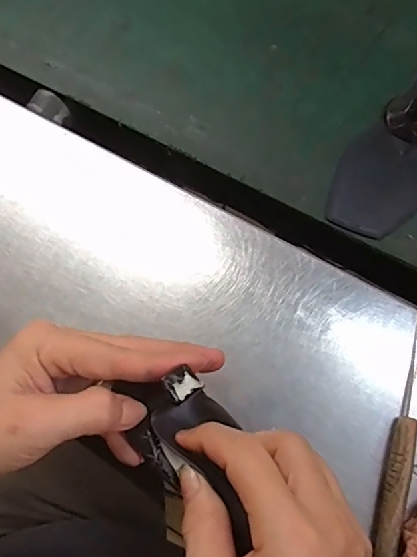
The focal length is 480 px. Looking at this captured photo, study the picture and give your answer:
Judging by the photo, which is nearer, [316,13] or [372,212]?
[372,212]

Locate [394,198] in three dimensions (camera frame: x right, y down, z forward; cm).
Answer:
(16.2, -7.0, 41.4)

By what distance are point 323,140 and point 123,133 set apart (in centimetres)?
18.8

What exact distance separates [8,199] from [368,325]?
0.319 meters

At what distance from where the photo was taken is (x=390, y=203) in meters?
0.413

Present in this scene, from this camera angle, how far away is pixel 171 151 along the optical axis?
0.451 m

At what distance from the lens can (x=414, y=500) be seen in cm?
33.2

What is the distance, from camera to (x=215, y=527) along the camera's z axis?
0.216m

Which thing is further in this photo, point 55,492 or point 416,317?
point 55,492

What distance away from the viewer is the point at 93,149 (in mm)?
429

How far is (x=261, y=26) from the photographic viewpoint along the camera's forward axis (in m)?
0.476

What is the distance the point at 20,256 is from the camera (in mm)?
406

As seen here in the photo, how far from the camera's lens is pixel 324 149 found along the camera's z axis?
0.436 meters

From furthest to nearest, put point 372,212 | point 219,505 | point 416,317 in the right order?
point 372,212 → point 416,317 → point 219,505

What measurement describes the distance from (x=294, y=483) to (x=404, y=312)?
19.7 centimetres

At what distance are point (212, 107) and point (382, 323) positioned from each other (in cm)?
25.4

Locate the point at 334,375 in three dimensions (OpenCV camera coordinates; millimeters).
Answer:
(95, 73, 356)

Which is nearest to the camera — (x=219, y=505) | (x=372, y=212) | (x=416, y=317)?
(x=219, y=505)

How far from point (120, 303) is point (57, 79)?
0.834 feet

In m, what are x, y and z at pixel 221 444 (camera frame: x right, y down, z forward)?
(0.006, 0.077, 0.221)

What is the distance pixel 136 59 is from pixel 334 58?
0.636 ft

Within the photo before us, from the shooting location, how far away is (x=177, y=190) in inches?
16.16

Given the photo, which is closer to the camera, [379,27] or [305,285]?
[305,285]
